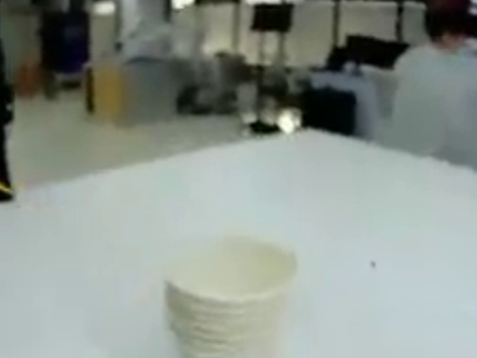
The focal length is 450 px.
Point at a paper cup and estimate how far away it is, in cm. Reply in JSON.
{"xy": [225, 352], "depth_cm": 23.4}
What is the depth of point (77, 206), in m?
0.635
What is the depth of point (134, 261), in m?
0.482
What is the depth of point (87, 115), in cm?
543.4
